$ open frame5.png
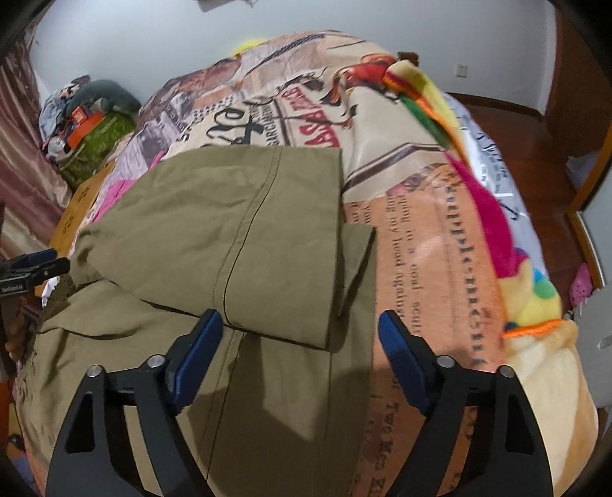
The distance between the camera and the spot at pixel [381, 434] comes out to 4.1 in.
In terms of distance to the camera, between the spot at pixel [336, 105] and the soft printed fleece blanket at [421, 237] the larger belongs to the spot at pixel [336, 105].
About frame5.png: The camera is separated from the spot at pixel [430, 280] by 5.6 in.
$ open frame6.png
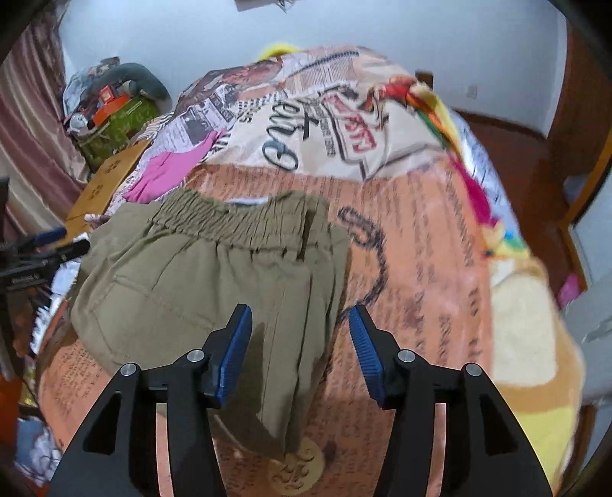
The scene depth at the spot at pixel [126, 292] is 6.0 in.
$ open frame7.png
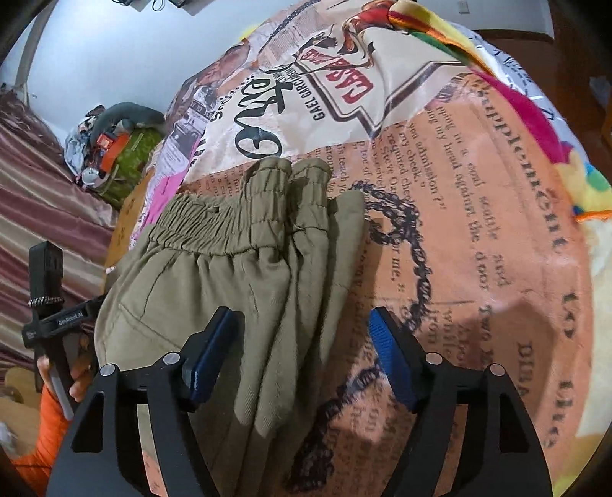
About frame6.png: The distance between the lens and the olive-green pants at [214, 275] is 6.5 in.
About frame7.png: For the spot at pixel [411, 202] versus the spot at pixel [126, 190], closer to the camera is the spot at pixel [411, 202].
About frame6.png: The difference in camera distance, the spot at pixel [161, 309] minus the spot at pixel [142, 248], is -1.5 in.
